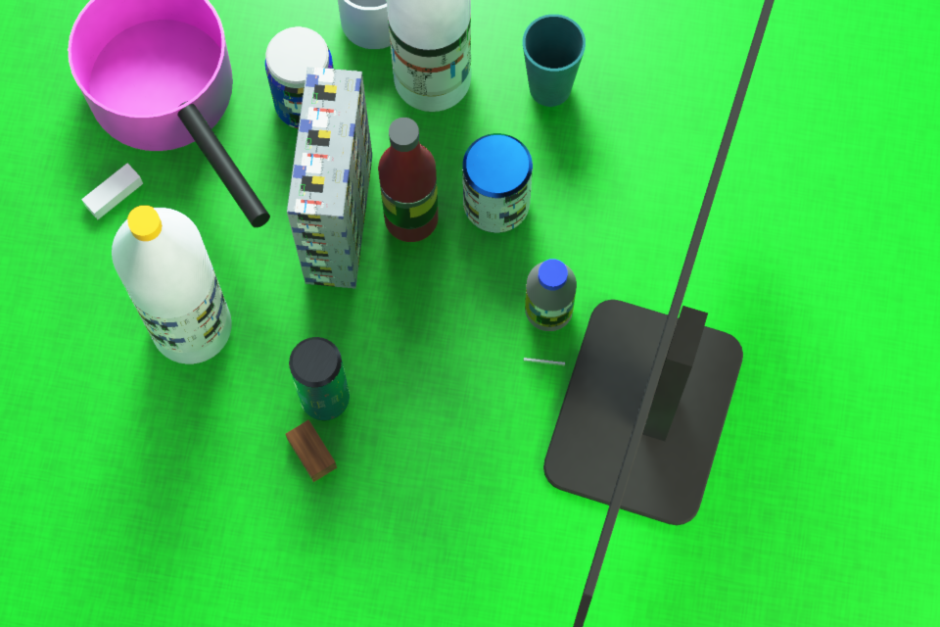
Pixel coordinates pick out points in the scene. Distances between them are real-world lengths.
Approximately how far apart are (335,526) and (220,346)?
233 mm

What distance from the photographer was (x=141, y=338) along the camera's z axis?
2.062 meters

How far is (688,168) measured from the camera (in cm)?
212.3

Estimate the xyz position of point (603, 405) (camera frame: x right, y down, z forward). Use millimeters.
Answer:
(142, 97, 2026)

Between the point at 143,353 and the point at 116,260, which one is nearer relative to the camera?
the point at 116,260

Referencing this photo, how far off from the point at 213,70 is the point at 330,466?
488 millimetres

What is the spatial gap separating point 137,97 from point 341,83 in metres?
0.333

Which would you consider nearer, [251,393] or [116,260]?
[116,260]

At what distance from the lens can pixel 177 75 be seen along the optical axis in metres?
2.157

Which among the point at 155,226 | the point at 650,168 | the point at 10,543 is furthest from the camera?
the point at 650,168

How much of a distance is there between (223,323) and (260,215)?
0.129 metres

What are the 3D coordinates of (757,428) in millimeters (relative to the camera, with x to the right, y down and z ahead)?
(306, 123, 2027)

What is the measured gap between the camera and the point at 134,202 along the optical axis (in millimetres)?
2113

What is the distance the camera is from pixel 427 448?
6.633ft

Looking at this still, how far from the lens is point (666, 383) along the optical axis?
1828 millimetres

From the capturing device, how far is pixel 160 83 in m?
2.154

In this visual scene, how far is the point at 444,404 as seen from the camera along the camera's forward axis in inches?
80.20
